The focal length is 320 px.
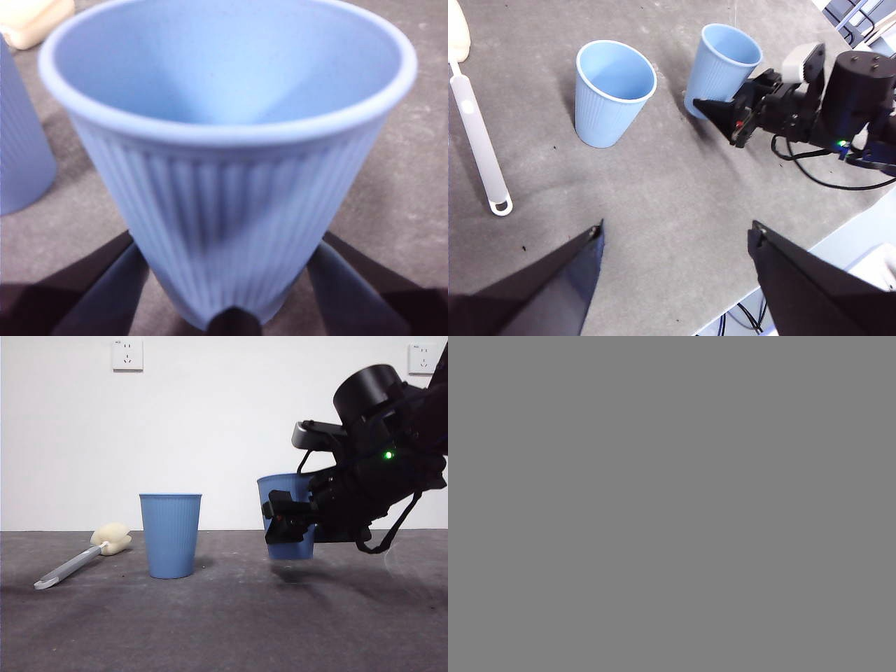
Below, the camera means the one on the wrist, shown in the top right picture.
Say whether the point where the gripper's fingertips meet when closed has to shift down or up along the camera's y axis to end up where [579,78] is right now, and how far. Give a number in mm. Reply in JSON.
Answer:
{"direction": "up", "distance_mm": 115}

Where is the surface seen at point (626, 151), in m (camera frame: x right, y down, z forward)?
(-0.066, -0.022, 0.412)

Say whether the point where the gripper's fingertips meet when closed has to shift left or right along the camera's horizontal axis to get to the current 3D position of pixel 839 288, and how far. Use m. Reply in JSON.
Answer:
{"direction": "right", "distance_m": 0.041}

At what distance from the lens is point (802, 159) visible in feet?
1.81

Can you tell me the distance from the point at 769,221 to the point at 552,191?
0.961ft

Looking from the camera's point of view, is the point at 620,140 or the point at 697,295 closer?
the point at 697,295

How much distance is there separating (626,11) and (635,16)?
18 millimetres

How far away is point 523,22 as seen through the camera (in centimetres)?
44.7

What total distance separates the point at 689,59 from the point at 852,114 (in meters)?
0.31

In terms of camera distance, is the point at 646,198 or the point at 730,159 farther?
the point at 730,159

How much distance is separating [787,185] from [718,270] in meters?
0.20

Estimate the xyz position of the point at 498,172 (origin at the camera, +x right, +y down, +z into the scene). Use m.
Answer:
(-0.181, 0.004, 0.322)

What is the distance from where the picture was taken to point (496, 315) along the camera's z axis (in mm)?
65

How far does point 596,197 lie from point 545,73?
7.33 inches

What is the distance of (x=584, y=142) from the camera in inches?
15.49

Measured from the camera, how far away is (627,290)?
330mm

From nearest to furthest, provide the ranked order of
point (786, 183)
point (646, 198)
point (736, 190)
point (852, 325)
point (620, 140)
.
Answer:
1. point (852, 325)
2. point (646, 198)
3. point (620, 140)
4. point (736, 190)
5. point (786, 183)

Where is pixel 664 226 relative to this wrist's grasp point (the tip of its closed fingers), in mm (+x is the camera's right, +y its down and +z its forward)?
(-15, 43, 250)

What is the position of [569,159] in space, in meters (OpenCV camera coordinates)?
(-0.127, -0.010, 0.374)

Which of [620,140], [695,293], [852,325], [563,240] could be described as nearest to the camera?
[852,325]

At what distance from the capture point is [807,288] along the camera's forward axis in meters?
0.09

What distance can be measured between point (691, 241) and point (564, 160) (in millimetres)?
178

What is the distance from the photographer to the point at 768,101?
0.36m

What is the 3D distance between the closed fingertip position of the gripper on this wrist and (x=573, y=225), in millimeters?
236

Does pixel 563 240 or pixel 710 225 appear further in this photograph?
pixel 710 225

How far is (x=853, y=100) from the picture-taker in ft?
1.03

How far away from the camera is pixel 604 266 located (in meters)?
0.33
